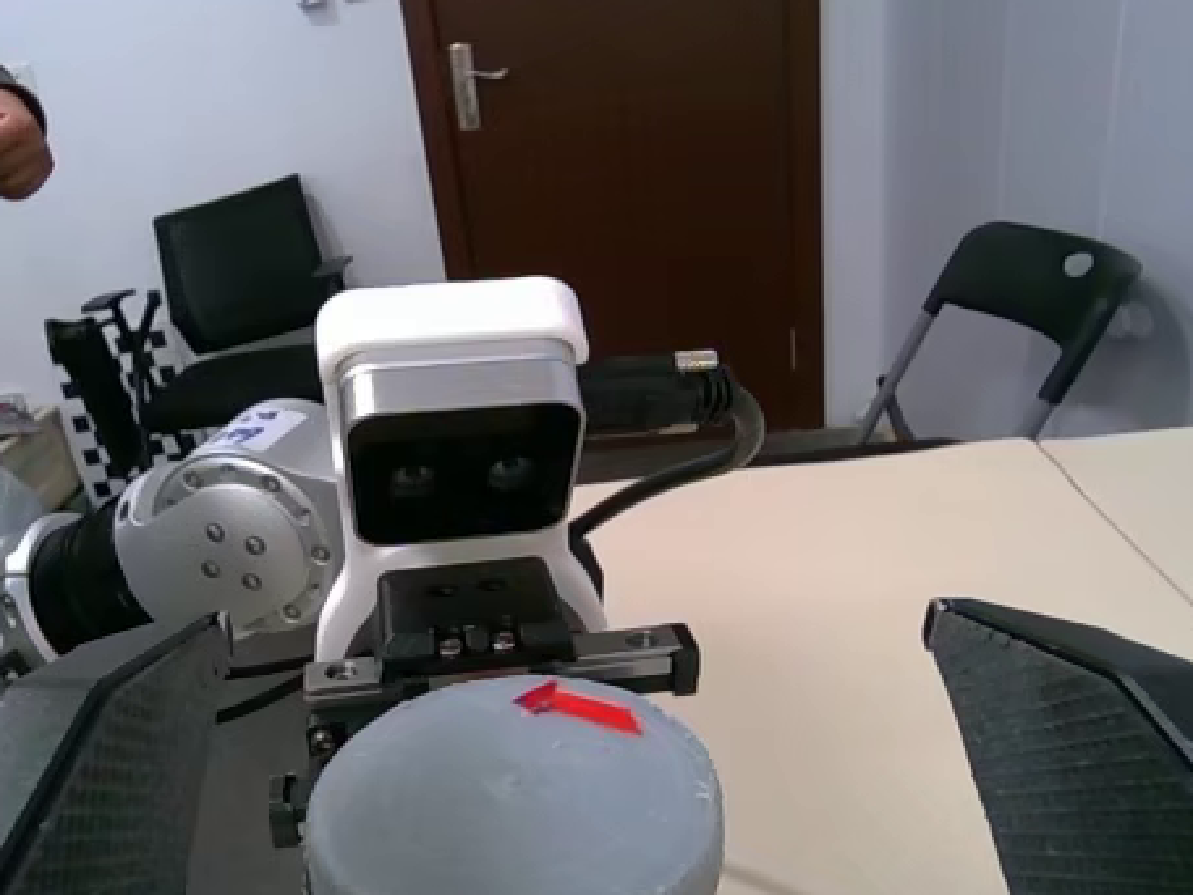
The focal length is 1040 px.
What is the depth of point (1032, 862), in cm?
8.5
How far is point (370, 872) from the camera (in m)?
0.117
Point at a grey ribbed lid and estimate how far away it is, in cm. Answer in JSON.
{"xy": [506, 857], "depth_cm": 11.5}
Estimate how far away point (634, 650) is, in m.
0.200
